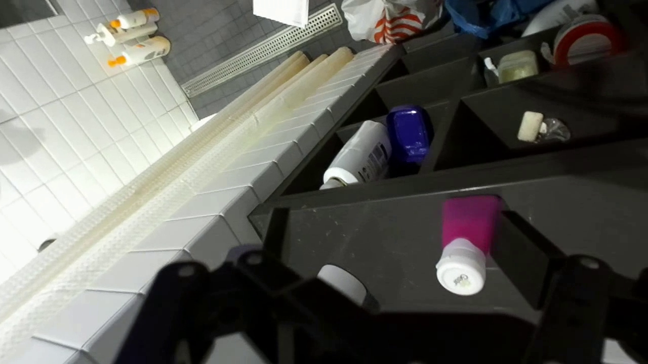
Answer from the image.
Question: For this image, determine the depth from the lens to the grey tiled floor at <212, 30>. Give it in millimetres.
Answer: Approx. 1585 millimetres

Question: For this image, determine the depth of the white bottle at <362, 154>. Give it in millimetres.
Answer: Approx. 631 millimetres

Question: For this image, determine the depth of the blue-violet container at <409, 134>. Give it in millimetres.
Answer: Approx. 685 millimetres

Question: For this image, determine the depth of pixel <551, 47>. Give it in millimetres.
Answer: Approx. 724 millimetres

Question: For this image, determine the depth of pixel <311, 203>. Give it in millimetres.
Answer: Approx. 502 millimetres

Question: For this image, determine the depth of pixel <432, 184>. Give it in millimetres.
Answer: Approx. 412 millimetres

